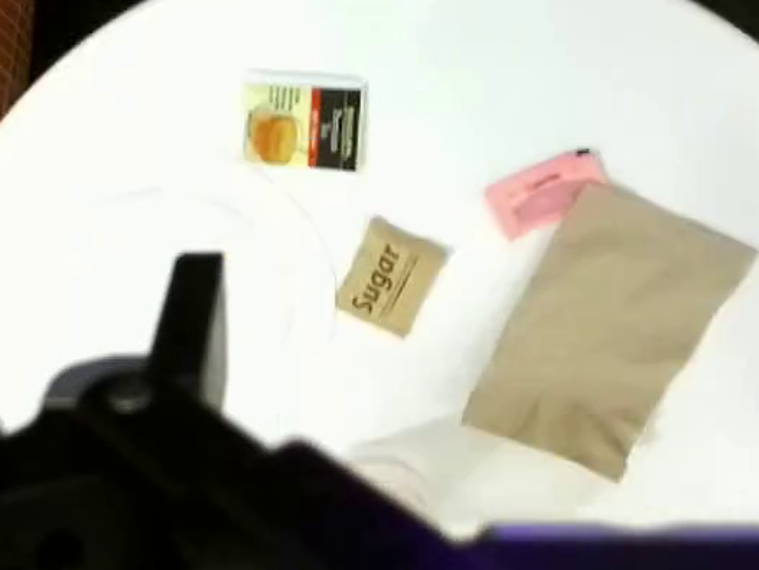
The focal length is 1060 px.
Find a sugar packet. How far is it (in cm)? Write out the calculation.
Location: (396, 276)
Opposite edges: (354, 261), (427, 295)
Size in the image = √((427 - 354)² + (295 - 261)²) = 81 px
Real size ≈ 4.7 cm
Distance from the camera = focal length · real size / size in the image = 1060 · 4.7 / 81 = 61.5 cm
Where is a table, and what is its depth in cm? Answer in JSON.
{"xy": [531, 22], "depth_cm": 54.5}
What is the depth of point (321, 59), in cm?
55.6
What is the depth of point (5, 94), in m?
0.91
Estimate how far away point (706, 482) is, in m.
0.65
